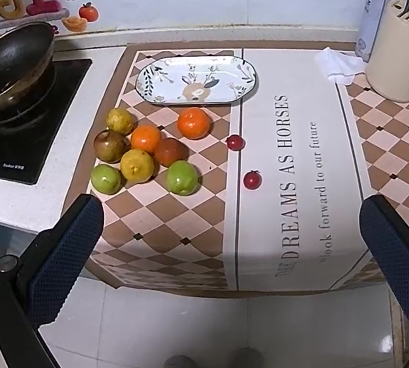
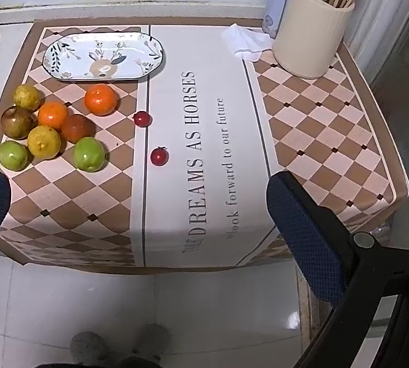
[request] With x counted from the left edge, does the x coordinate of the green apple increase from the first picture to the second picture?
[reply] No
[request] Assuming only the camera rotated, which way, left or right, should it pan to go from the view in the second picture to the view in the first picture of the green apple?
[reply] Left
